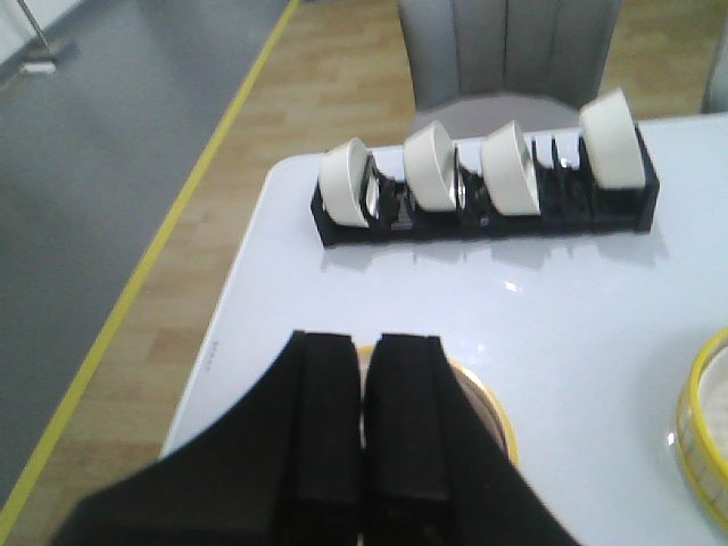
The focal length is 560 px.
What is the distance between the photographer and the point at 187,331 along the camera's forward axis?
176.3 centimetres

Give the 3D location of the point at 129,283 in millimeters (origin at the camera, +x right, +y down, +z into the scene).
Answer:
(-816, 125, 1939)

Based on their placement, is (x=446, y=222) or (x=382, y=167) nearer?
(x=446, y=222)

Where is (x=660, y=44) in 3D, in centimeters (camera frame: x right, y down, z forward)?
(123.9, -85.1, 236.1)

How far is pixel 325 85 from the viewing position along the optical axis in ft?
9.18

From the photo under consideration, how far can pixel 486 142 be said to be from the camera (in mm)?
670

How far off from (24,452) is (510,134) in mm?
1543

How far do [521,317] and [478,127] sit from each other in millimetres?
837

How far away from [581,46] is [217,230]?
1397 millimetres

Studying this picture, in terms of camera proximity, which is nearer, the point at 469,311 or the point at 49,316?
the point at 469,311

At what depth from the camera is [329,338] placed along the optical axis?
0.11 metres

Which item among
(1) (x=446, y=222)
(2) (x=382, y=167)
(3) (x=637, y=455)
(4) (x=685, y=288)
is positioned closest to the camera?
(3) (x=637, y=455)

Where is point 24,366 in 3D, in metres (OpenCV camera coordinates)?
(-0.944, 0.330, 1.559)

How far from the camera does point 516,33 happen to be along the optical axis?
134.6 cm

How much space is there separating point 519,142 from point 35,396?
1.53 metres

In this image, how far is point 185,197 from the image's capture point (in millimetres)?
2288

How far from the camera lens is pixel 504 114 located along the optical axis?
54.23 inches

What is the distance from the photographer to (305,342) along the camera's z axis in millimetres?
107

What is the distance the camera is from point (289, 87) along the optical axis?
2.87 metres

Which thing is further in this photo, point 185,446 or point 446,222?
point 446,222

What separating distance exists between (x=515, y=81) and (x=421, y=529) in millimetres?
1478

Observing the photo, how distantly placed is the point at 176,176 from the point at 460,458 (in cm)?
243.3

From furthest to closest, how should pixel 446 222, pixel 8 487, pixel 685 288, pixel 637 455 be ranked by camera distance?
pixel 8 487, pixel 446 222, pixel 685 288, pixel 637 455
